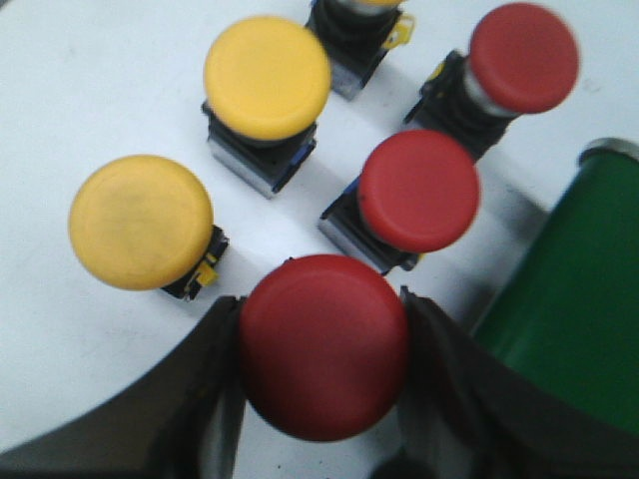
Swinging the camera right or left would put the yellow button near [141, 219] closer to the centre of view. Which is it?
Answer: left
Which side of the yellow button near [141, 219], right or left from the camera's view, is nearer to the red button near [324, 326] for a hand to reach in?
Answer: right
